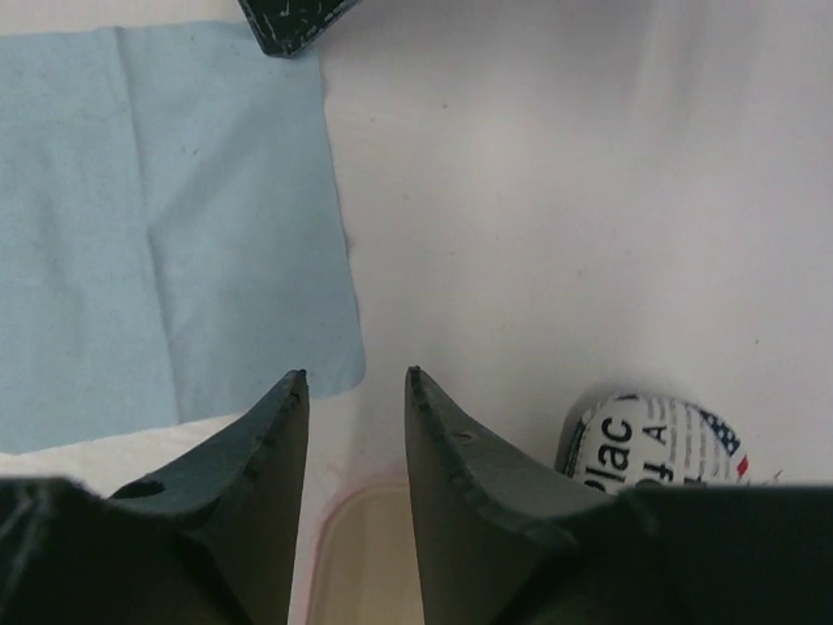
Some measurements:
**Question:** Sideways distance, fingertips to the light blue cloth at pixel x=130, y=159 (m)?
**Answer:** left: 0.077 m

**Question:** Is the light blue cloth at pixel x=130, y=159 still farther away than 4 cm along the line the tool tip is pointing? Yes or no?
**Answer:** yes

